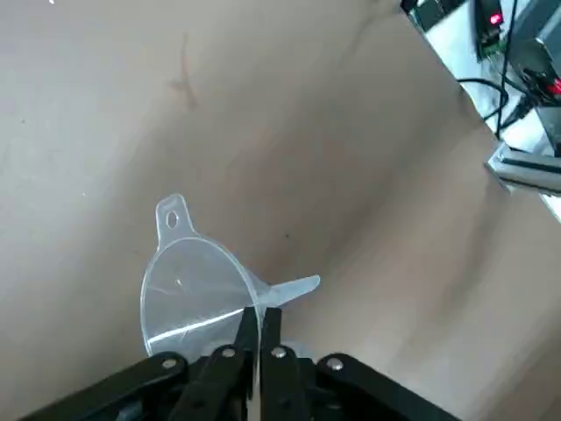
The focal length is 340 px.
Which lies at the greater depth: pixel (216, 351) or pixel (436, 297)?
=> pixel (436, 297)
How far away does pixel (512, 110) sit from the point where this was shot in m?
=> about 0.498 meters
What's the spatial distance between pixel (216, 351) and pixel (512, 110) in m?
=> about 0.568 meters
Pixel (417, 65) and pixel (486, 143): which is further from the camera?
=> pixel (486, 143)
